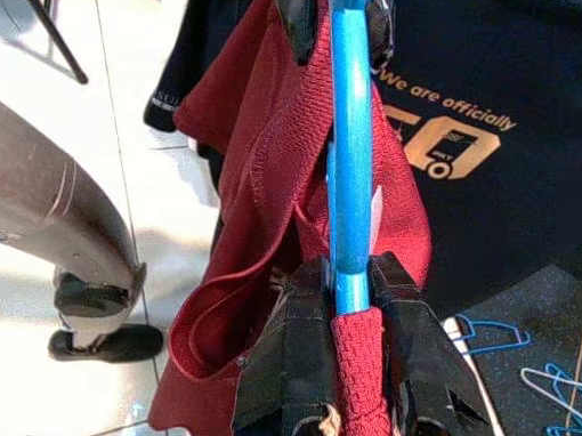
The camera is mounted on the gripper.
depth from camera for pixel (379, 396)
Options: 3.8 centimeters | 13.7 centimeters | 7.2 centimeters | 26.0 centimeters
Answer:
7.2 centimeters
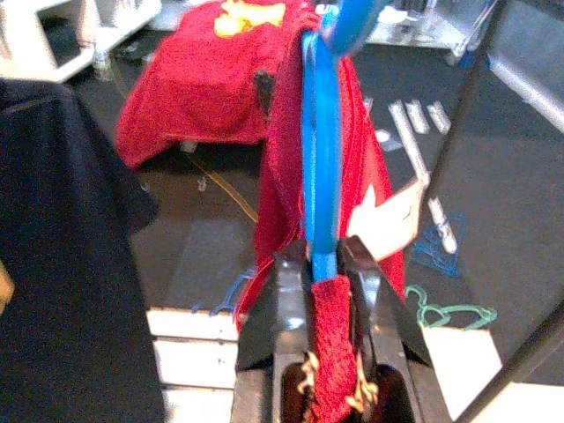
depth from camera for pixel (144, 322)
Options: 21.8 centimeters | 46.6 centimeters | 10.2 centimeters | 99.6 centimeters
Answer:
46.6 centimeters
